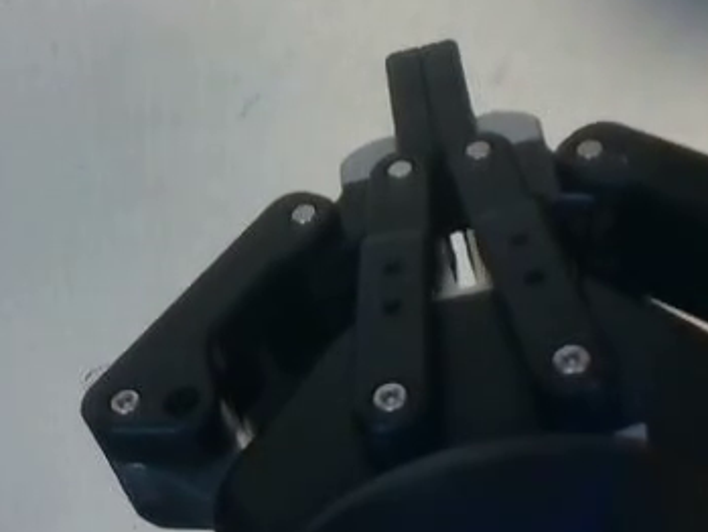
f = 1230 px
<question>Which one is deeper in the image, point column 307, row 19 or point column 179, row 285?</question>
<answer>Point column 179, row 285</answer>
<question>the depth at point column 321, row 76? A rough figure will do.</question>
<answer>0.50 metres</answer>
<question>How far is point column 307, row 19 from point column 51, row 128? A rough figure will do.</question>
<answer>0.12 metres</answer>
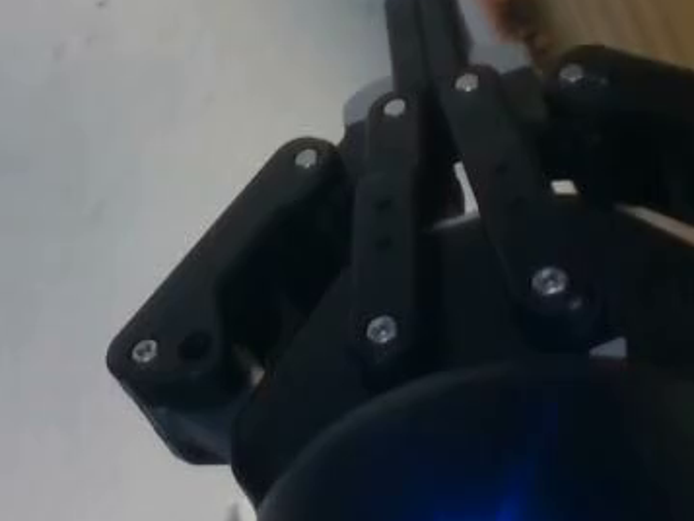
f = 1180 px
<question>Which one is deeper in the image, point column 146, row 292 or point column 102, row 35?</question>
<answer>Point column 146, row 292</answer>
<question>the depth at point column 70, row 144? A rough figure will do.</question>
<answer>0.50 metres</answer>
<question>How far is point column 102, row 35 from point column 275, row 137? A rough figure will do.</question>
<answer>0.09 metres</answer>
